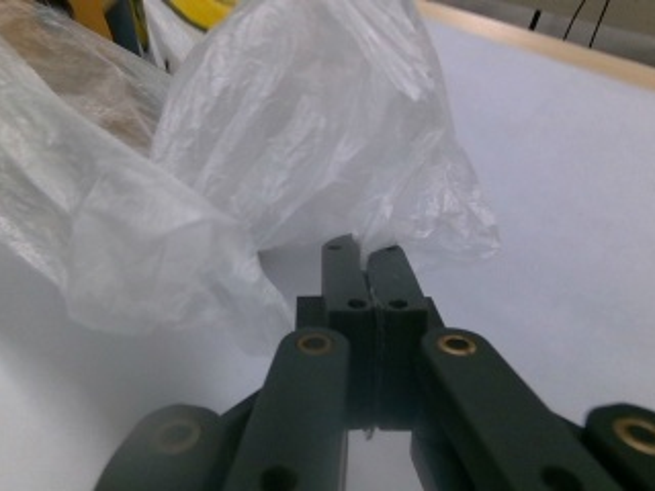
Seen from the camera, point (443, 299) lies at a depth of 0.186 meters.
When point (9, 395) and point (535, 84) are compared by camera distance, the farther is point (535, 84).
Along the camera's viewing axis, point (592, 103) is 0.271 meters out.
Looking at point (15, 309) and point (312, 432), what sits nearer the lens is point (312, 432).
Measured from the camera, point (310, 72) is 0.126 meters away.
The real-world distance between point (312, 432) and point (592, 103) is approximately 0.292 meters.
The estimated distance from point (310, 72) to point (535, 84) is 0.218 meters.
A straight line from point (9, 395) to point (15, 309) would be 0.042 meters long.
